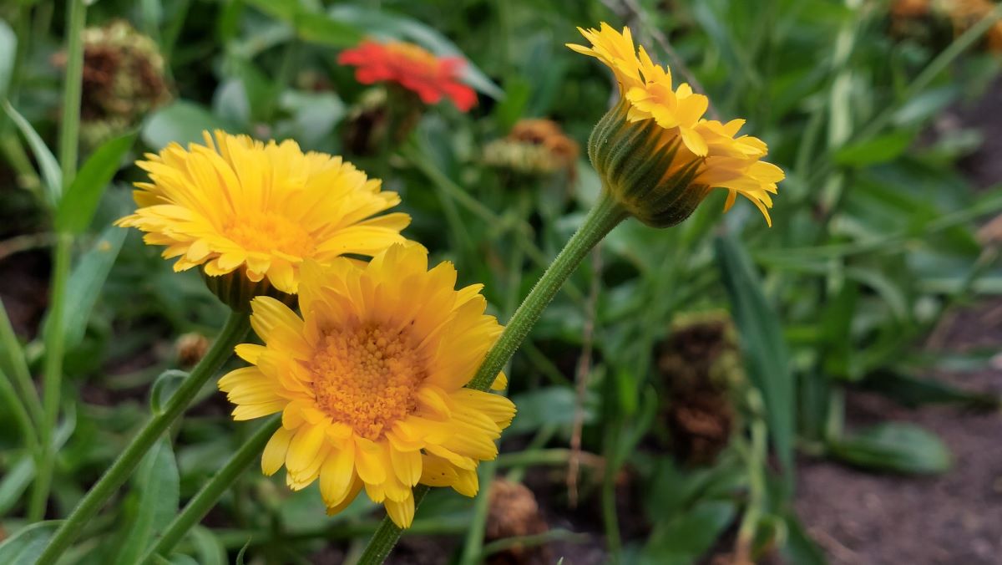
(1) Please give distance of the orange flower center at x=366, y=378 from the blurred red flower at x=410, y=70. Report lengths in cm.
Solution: 19.1
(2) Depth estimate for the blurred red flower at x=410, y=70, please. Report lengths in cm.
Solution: 44.4
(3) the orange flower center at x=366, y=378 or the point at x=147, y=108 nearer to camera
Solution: orange flower center at x=366, y=378
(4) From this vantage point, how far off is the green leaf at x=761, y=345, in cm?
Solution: 45.9
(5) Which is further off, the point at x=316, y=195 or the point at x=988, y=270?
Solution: point at x=988, y=270
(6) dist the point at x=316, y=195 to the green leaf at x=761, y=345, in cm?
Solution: 21.3
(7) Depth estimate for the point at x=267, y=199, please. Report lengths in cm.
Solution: 28.9
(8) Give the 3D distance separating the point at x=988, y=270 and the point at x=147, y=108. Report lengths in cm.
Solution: 36.0
